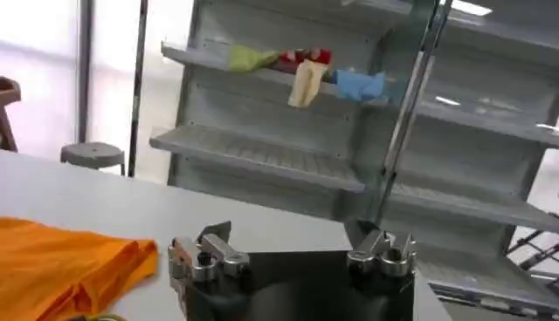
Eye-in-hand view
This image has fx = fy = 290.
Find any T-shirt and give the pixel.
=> <62, 271>
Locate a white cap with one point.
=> I'd need a view that shows the white cap, and this one doesn't.
